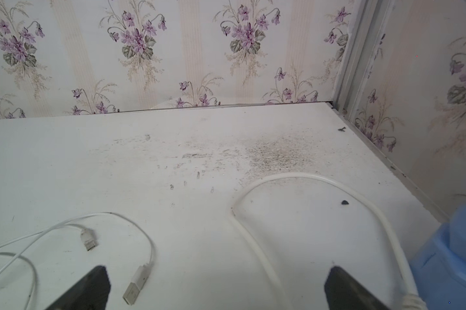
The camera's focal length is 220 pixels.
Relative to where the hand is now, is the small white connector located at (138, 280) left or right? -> left
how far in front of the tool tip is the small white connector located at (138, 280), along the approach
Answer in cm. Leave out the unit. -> 6.6
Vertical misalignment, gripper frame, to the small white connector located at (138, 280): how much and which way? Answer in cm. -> 9.4 down
